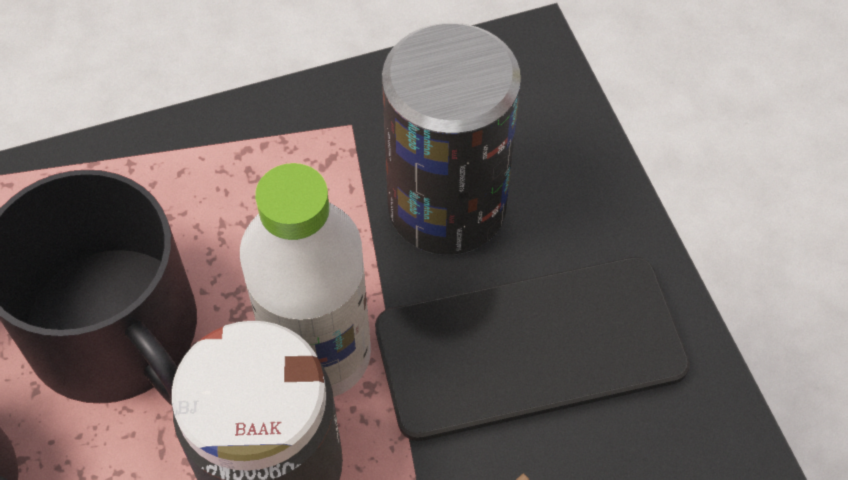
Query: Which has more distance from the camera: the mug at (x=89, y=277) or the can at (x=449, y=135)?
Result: the mug
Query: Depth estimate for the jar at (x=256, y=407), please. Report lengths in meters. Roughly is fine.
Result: 0.52 m
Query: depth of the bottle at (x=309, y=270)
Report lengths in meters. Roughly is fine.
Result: 0.52 m
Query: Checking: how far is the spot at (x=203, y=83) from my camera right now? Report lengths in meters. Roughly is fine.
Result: 1.50 m
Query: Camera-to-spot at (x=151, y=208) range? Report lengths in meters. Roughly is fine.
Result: 0.60 m
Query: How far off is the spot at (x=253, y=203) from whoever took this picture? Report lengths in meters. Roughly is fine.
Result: 0.68 m
